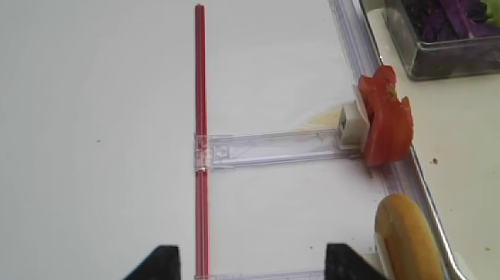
What is the projected distance from the fingertips to the tray at column 475, row 127 along the approach direction? Measure in inches. No need to be exact. Answer in a sentence.
The approach-axis offset between the TCP and the tray at column 475, row 127 is 12 in.
hand lined up w/ the bun at column 401, row 225 to within 2 in? Write 1 for yes and 0 for no.
0
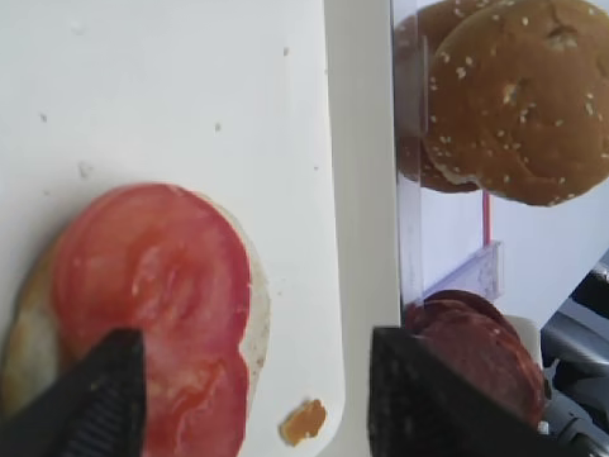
What is the projected distance from the fingertips to the whole sesame bun at column 536, row 103 along the approach direction? Measure in inches. No need to be exact. Answer in a sentence.
The approach-axis offset between the TCP and the whole sesame bun at column 536, row 103 is 5 in.
hand lined up w/ the red tomato slice at column 150, row 258 to within 0.43 in? Write 1 for yes and 0 for no.
0
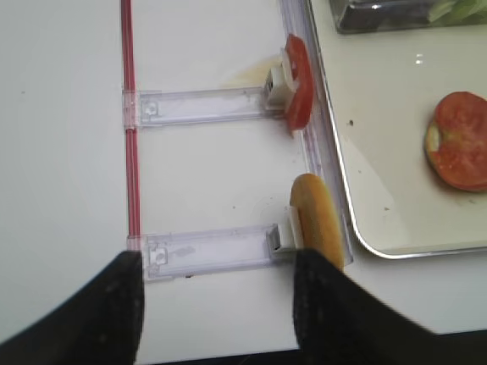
What is the projected distance from the fingertips to the tomato slice at column 456, row 144 along the approach direction? Measure in inches. No need to be exact. Answer in a sentence.
The approach-axis offset between the TCP and the tomato slice at column 456, row 144 is 10 in.
